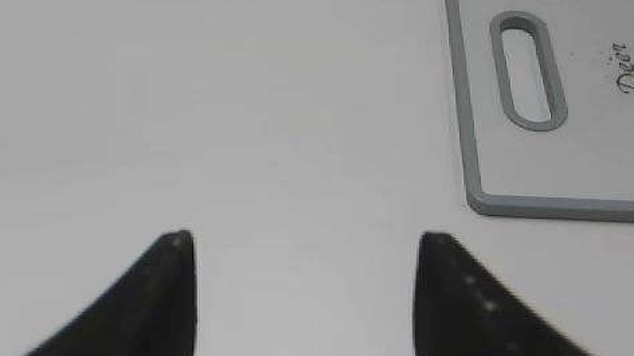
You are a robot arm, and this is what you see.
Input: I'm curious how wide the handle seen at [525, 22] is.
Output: 4.0 centimeters
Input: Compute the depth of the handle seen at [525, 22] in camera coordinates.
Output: 48.2 centimeters
